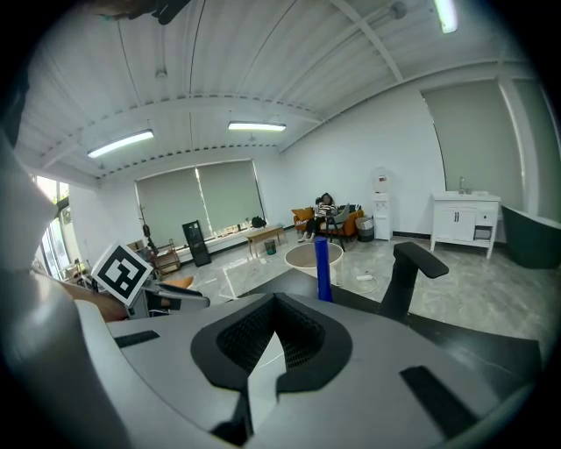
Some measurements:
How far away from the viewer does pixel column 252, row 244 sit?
343.1 centimetres.
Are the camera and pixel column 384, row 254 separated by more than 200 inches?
No.
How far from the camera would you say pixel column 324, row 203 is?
311.2 centimetres.
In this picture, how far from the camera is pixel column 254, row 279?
183.5 centimetres.
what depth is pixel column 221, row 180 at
337.7 centimetres.
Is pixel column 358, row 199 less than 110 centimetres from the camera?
No.
